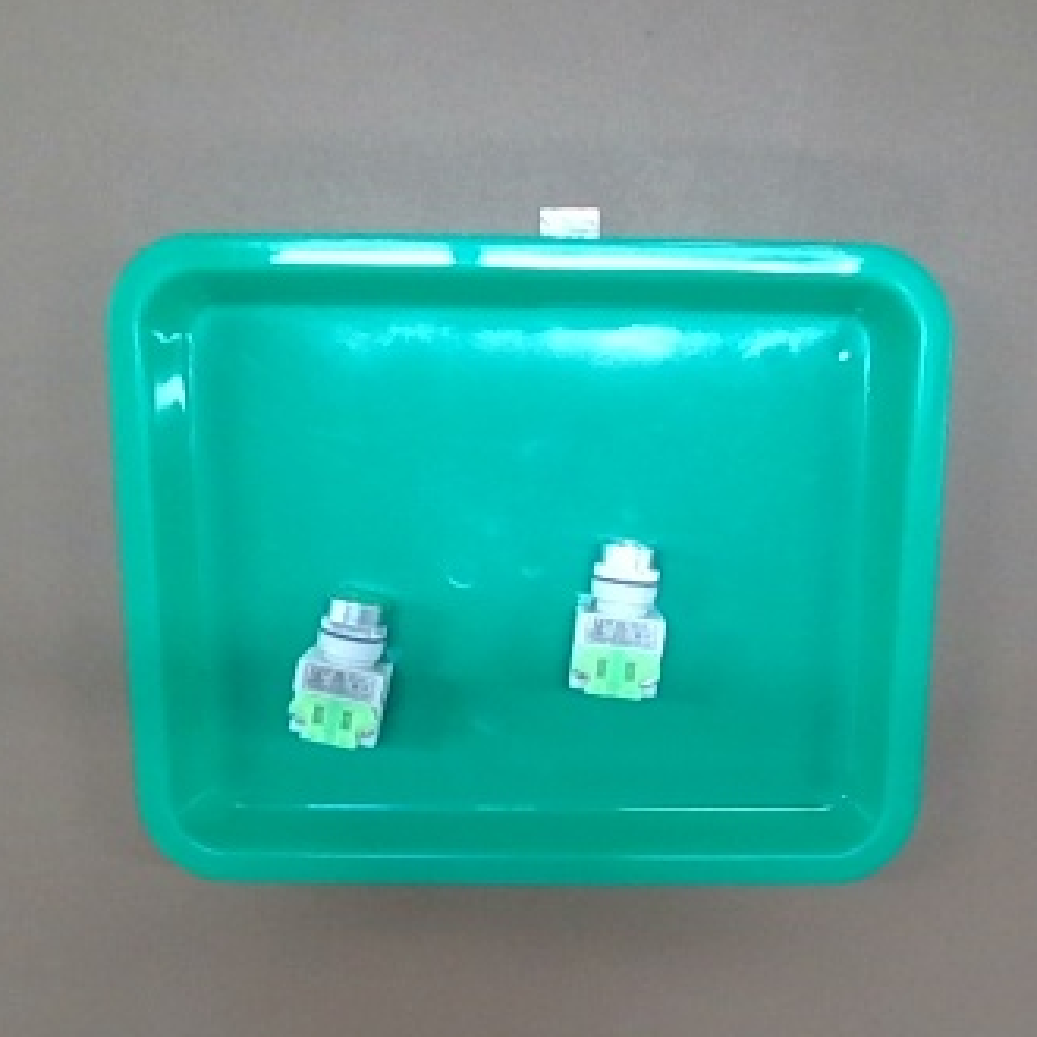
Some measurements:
depth of the tray at (419, 425)
(in inches) Round it. Spell it out.
Twenty inches.
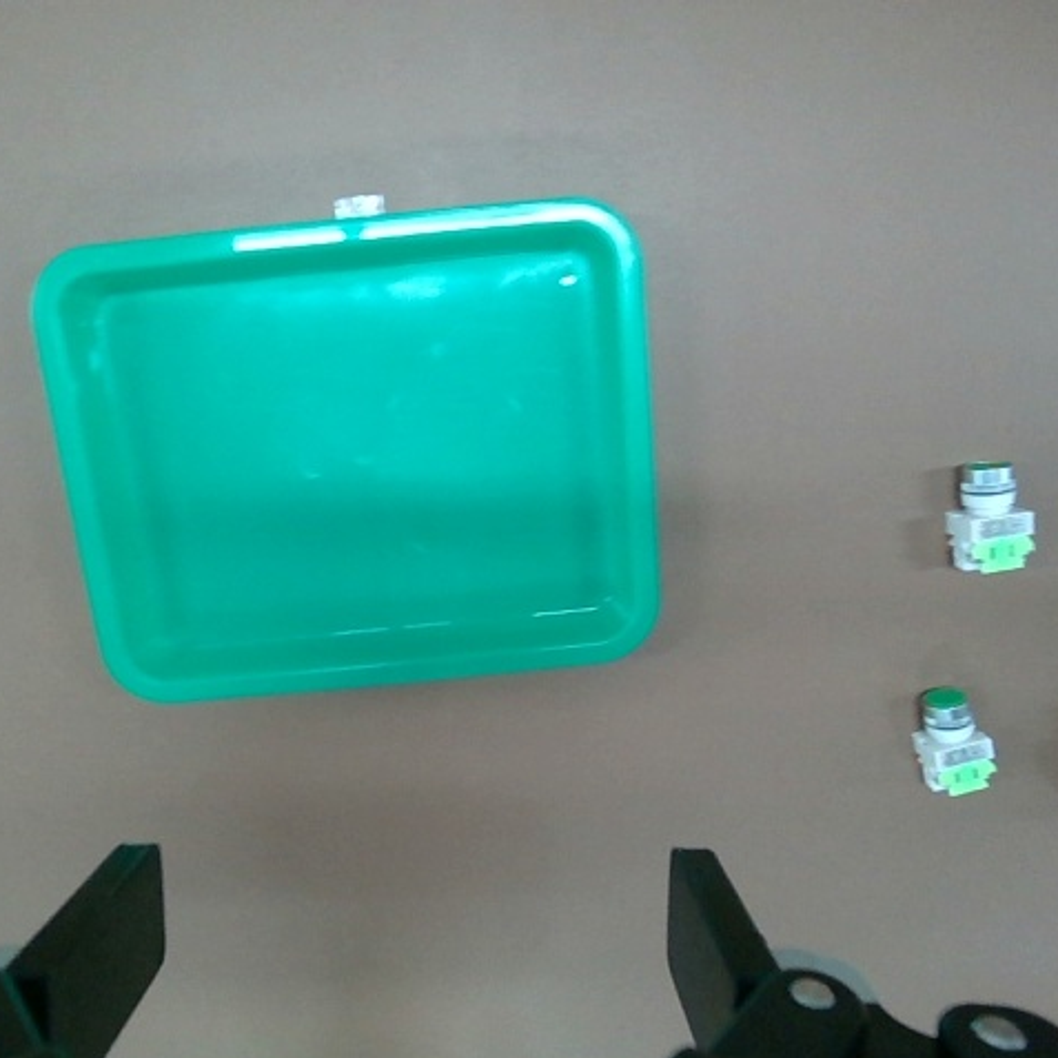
depth of the tray at (355, 442)
(in inches) Round it. Spell it out.
Twenty inches.
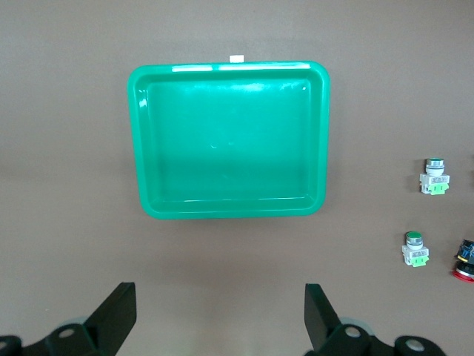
depth of the tray at (229, 136)
(in inches) Round it. Spell it out.
Twenty inches.
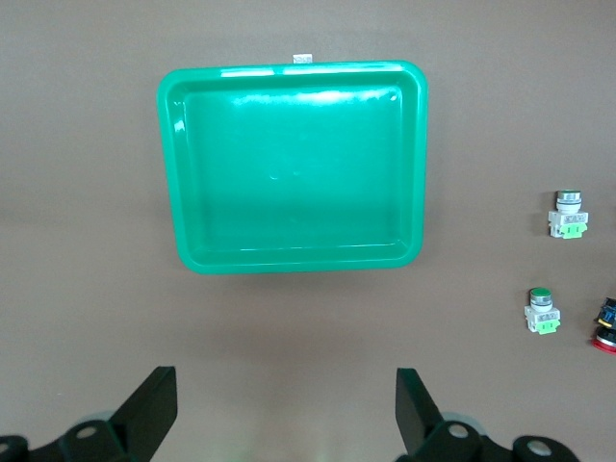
depth of the tray at (295, 161)
(in inches) Round it. Spell it out.
Twenty inches.
